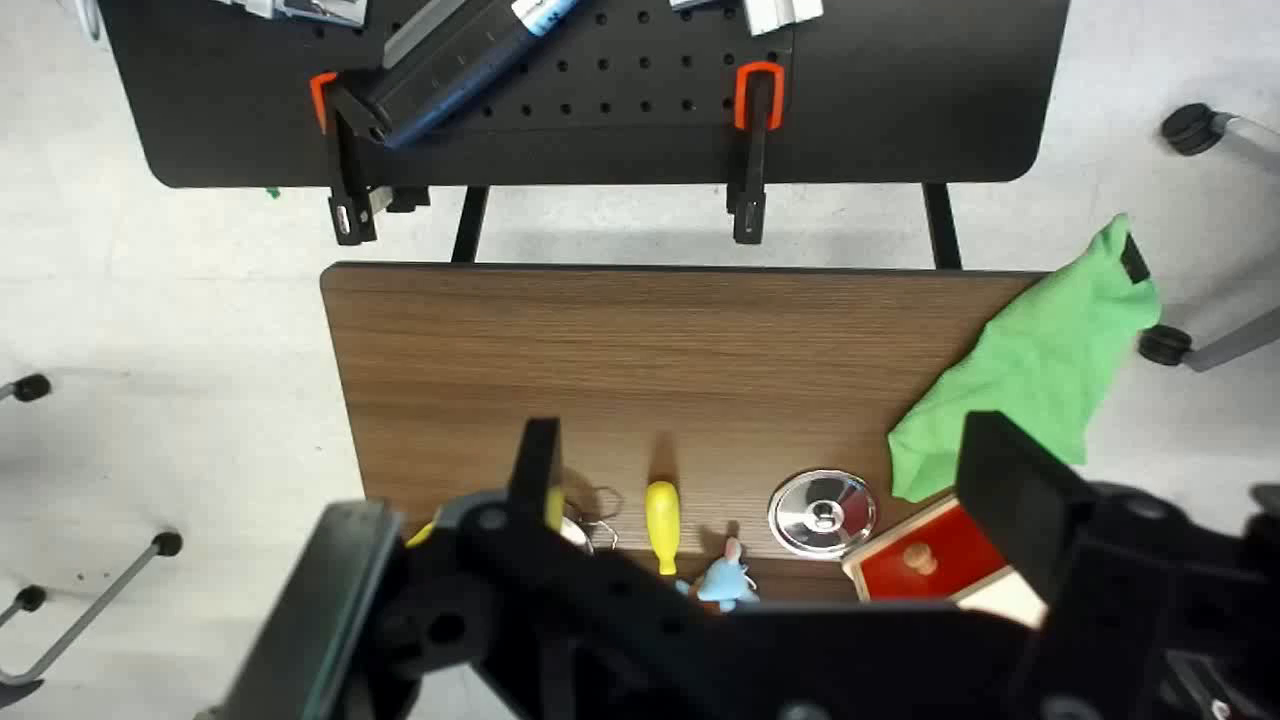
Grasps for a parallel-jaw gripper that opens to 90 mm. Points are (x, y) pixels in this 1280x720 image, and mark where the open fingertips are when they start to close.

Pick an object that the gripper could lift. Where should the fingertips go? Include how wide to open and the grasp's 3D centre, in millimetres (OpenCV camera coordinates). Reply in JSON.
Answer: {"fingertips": [[727, 150], [778, 150]], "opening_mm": 34, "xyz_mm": [76, -144, 499]}

